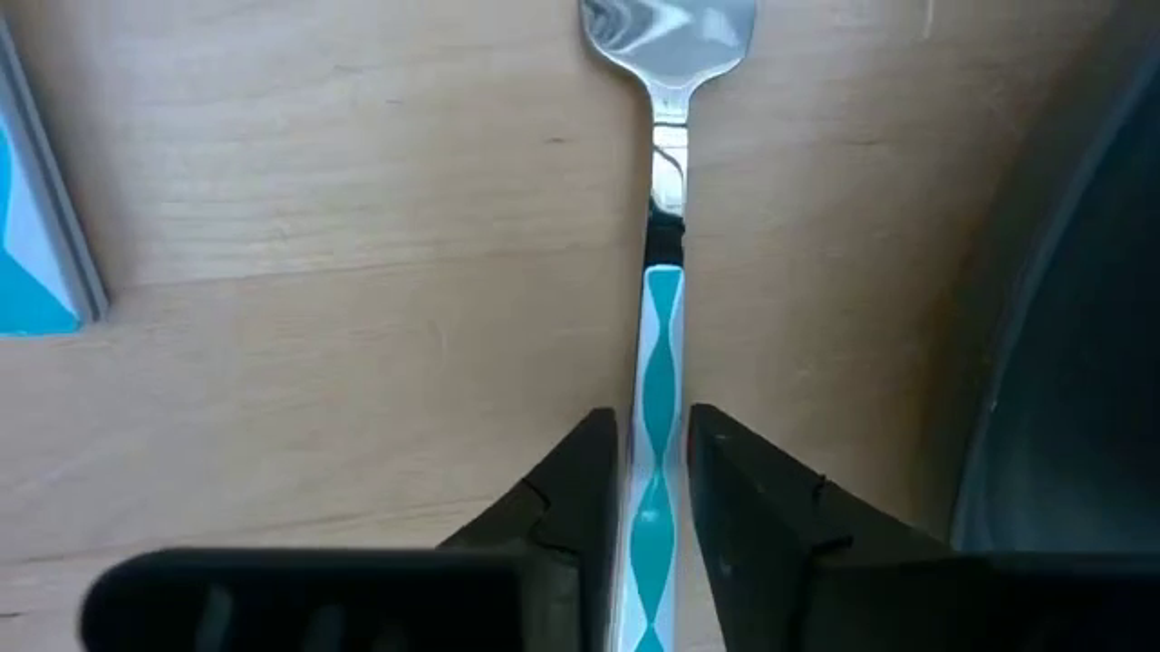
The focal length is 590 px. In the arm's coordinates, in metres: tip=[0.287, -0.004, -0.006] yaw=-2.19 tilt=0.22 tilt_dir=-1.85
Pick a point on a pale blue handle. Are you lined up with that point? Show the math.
Pale blue handle: pixel (655, 446)
Going straight down, the gripper lands at: (636, 428)
Error right in the image ≈ 0.001 m
Error up in the image ≈ 0.001 m
Image right, in the arm's axes = (cos(yaw), sin(yaw)) = (cos(-2.19), sin(-2.19)) = (-0.580, -0.814)
Image up, in the arm's axes = (-sin(yaw), cos(yaw)) = (0.814, -0.580)
Move = error right · image right + error up · image up = 0.001 · (-0.580, -0.814) + 0.001 · (0.814, -0.580) = (0.000, -0.001) m
New position = tip + move = (0.287, -0.004) + (0.000, -0.001) = (0.287, -0.005) m
Distance to move = √(0.000² + (-0.001)²) = 0.001 m
Lined up (within 0.02 m)? 0.001 < 0.02, so yes
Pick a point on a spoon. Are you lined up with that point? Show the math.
Spoon: pixel (675, 42)
Going straight down, the gripper lands at: (636, 428)
Error right in the image ≈ 0.003 m
Error up in the image ≈ 0.066 m
Image right, in the arm's axes = (cos(yaw), sin(yaw)) = (cos(-2.19), sin(-2.19)) = (-0.580, -0.814)
Image up, in the arm's axes = (-sin(yaw), cos(yaw)) = (0.814, -0.580)
Move = error right · image right + error up · image up = 0.003 · (-0.580, -0.814) + 0.066 · (0.814, -0.580) = (0.052, -0.041) m
New position = tip + move = (0.287, -0.004) + (0.052, -0.041) = (0.339, -0.045) m
Distance to move = √(0.052² + (-0.041)²) = 0.066 m
Lined up (within 0.02 m)? 0.066 ≥ 0.02, so no
